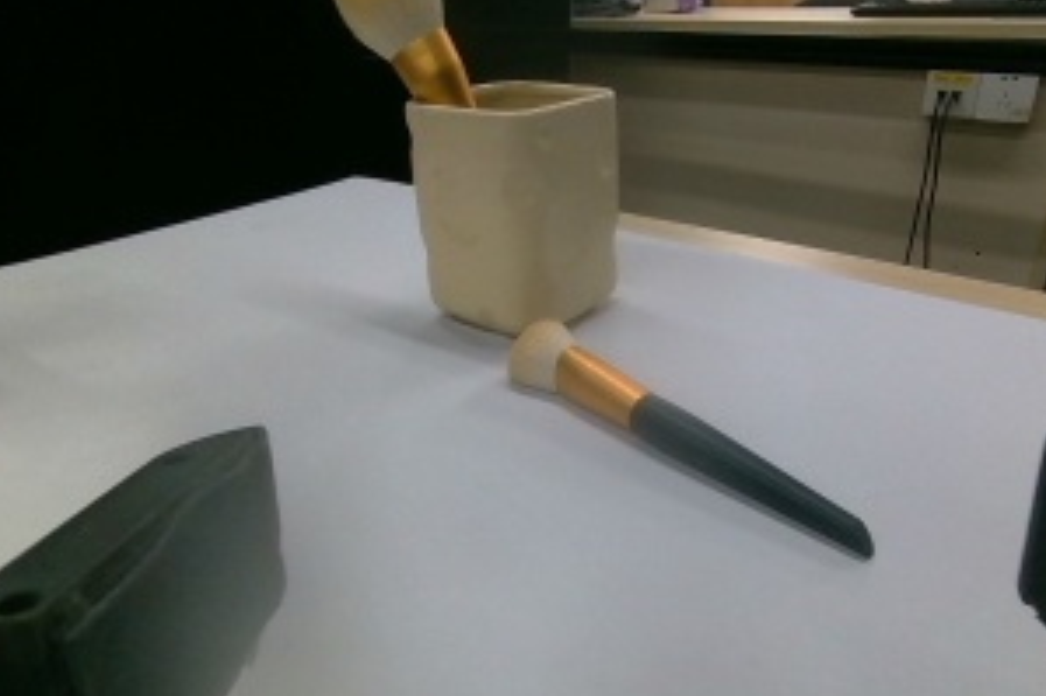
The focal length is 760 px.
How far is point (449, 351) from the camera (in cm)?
36.8
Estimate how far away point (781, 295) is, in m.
0.41
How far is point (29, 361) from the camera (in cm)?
37.2
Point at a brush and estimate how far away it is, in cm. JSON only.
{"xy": [550, 365], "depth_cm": 31.8}
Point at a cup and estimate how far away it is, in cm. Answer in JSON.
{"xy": [512, 155], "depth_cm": 32.5}
